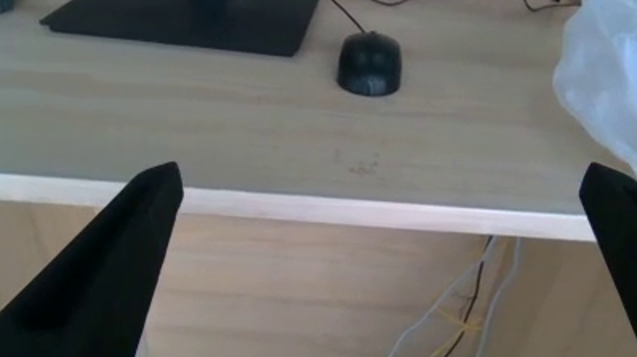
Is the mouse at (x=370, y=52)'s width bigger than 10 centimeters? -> No.
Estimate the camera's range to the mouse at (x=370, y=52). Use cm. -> Looks like 42.7 centimeters.
